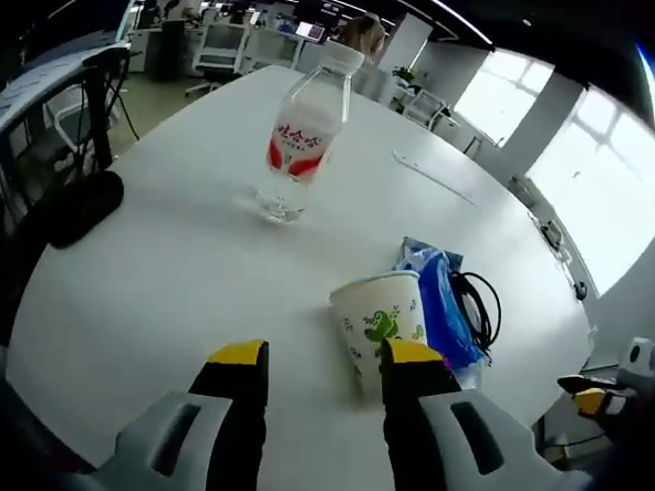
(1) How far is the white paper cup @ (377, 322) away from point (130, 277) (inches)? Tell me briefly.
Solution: The actual distance between the white paper cup @ (377, 322) and point (130, 277) is close to 7.6 inches.
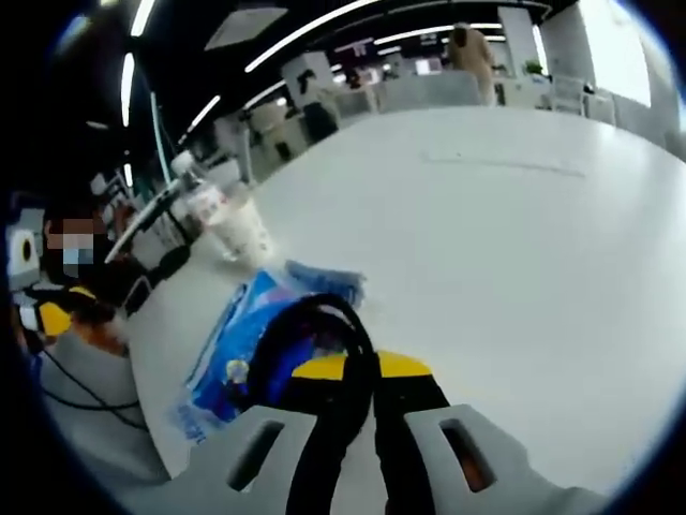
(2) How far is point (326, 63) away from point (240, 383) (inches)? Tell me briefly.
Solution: The actual distance between point (326, 63) and point (240, 383) is close to 163.9 inches.
